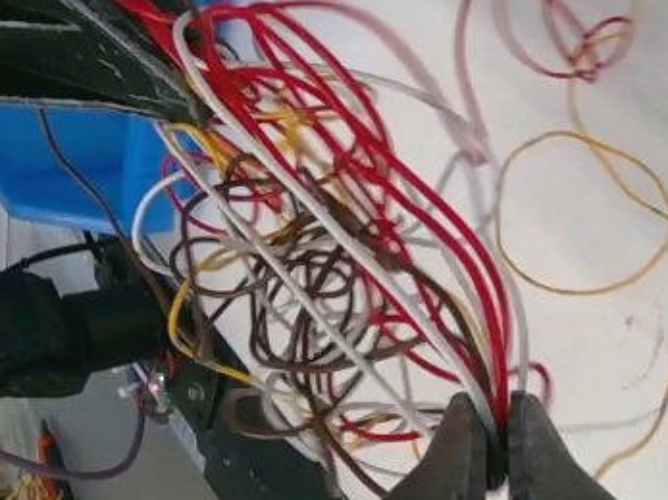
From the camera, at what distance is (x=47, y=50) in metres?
0.230

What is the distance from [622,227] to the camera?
1.059 ft

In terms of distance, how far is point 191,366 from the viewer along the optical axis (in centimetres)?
65.2

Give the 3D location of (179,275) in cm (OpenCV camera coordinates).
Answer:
(-11.1, 2.0, 64.5)

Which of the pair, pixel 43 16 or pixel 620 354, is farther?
pixel 620 354

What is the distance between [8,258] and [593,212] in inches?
30.76

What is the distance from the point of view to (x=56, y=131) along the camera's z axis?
0.649 metres

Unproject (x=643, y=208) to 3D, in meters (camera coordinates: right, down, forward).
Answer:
(0.122, -0.018, 0.314)

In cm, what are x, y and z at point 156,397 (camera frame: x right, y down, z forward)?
(-14.2, 12.1, 70.9)

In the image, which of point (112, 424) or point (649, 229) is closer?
point (649, 229)

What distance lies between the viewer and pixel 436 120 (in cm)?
40.3

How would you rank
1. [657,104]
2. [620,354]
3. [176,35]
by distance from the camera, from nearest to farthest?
[176,35], [657,104], [620,354]

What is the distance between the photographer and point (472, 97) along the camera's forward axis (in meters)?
0.382

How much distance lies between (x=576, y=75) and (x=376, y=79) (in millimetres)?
128

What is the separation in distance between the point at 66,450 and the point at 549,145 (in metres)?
0.741

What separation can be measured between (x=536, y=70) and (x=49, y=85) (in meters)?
0.197

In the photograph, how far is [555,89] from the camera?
1.120ft

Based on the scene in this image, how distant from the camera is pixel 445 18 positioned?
0.389 m

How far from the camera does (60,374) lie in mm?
665

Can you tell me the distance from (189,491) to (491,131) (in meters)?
0.457

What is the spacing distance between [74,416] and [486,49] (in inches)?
26.35

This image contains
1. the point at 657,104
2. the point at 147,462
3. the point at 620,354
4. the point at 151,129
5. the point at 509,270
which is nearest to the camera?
the point at 657,104

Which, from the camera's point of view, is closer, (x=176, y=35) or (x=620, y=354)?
(x=176, y=35)
